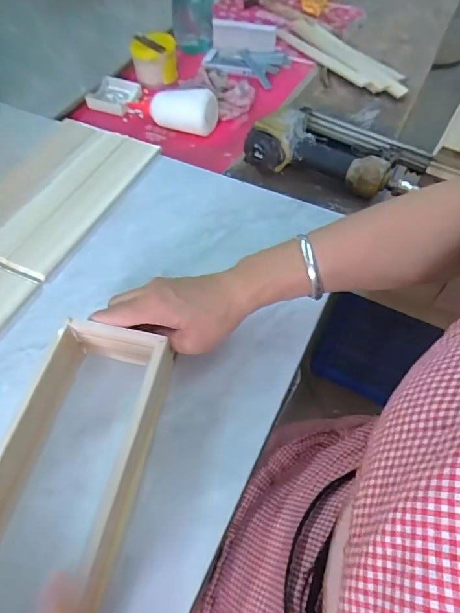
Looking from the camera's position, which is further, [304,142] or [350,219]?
[304,142]

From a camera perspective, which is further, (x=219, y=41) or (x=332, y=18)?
(x=332, y=18)

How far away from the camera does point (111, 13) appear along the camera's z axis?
0.892 meters

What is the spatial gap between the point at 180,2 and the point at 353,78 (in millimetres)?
372

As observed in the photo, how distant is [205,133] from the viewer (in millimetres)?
644

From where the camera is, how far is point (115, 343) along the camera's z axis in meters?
0.387

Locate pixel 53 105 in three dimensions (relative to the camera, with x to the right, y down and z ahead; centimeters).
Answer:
(-32.0, -36.3, 73.8)

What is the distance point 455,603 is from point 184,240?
1.448 feet

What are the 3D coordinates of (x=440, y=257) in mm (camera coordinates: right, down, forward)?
(171, -40, 331)

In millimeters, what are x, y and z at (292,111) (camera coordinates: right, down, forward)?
(91, -285, 595)

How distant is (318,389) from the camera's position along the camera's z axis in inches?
43.65

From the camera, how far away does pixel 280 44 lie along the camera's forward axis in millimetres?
816

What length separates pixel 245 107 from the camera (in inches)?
27.43

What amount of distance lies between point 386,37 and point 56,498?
39.28 inches

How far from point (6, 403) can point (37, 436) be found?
1.97 inches

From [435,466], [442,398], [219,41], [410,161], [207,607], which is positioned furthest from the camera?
[219,41]

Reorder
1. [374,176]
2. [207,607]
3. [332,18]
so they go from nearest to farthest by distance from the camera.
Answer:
1. [207,607]
2. [374,176]
3. [332,18]

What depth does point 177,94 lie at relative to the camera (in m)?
0.623

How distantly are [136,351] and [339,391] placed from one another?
832mm

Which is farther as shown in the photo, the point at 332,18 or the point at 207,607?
the point at 332,18

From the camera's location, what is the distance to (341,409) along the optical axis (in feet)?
3.569

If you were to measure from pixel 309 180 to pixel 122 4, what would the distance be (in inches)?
28.39

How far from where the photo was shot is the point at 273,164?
570 mm
